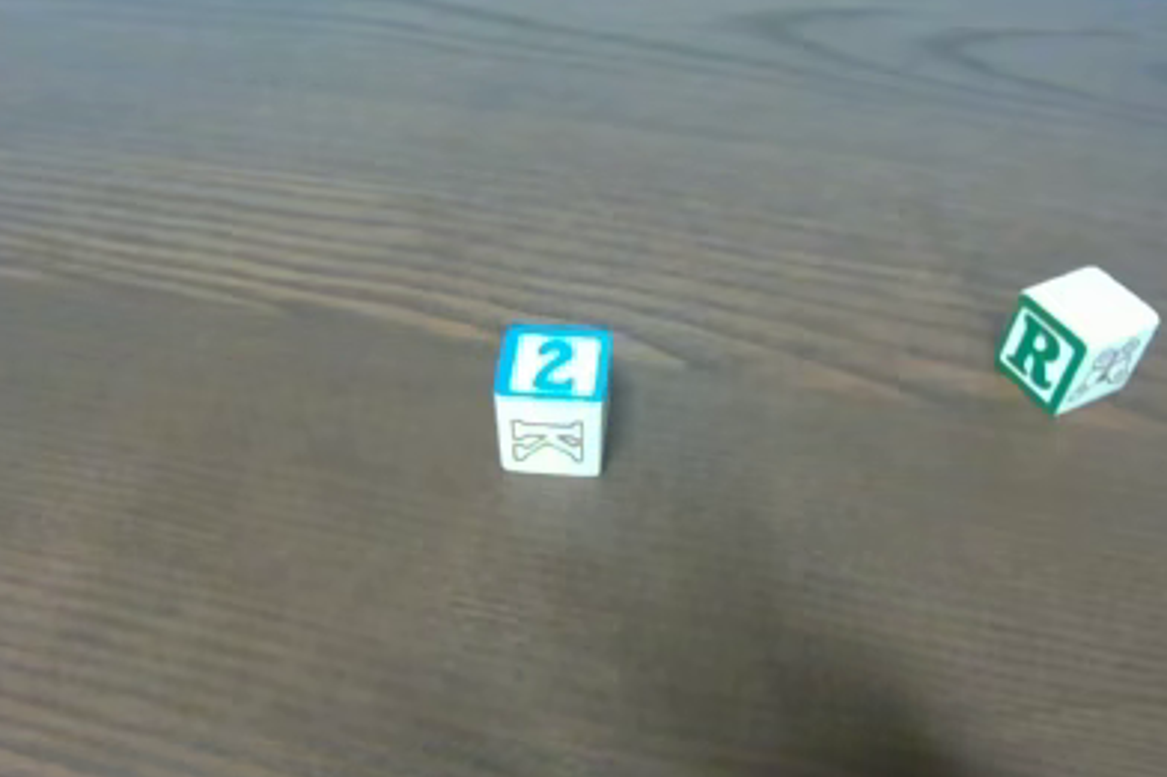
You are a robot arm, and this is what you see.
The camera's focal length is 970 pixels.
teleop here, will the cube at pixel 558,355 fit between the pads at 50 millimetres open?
yes

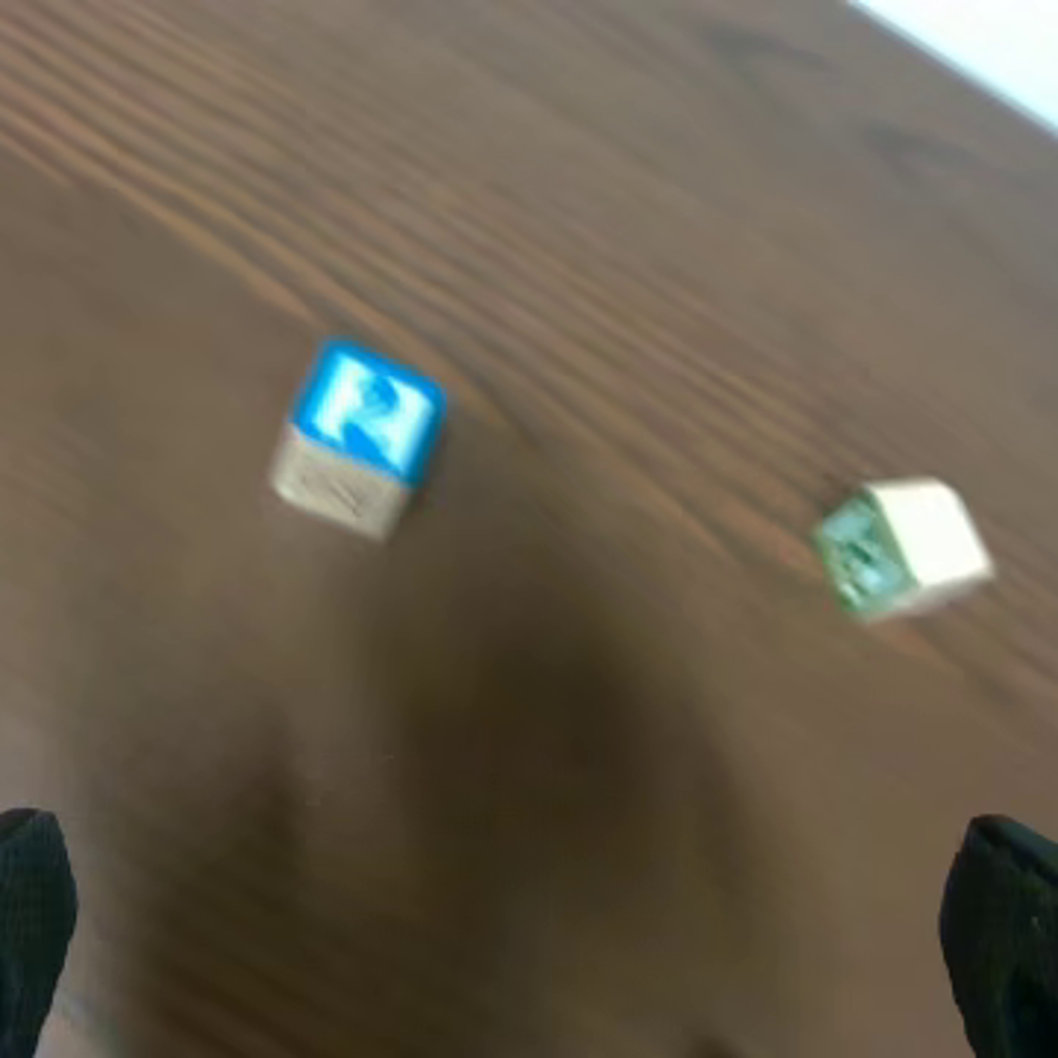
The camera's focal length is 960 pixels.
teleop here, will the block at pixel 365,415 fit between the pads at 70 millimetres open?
yes

